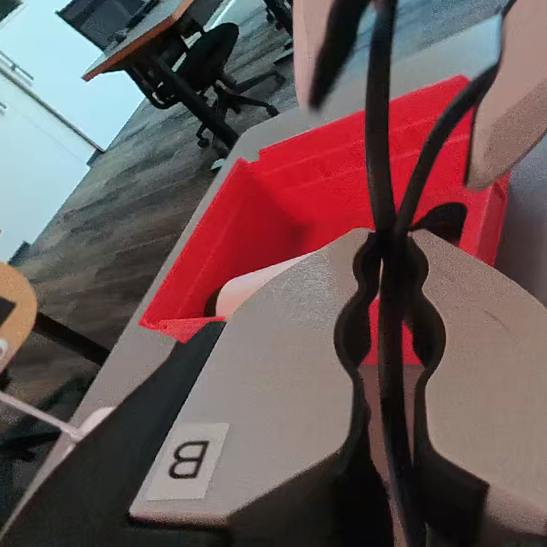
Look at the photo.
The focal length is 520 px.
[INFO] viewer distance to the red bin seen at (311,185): 55.8 centimeters
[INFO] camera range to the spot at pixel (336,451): 7.1 centimeters
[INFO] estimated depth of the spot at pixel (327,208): 57.7 centimeters
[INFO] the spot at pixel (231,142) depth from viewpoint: 285.2 centimeters
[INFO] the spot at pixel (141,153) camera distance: 443.5 centimeters
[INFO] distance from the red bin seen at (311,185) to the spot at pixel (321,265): 45.9 centimeters
